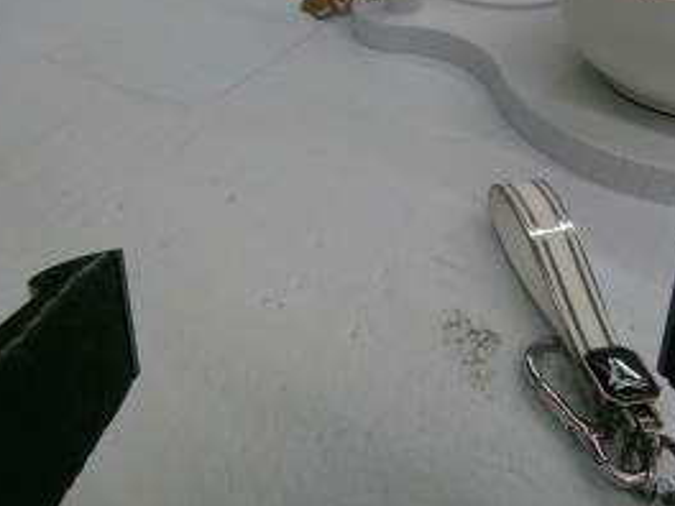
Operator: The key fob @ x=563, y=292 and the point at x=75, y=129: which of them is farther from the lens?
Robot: the point at x=75, y=129
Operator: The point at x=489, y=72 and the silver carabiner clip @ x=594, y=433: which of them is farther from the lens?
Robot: the point at x=489, y=72
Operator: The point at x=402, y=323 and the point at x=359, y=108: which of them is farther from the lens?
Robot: the point at x=359, y=108
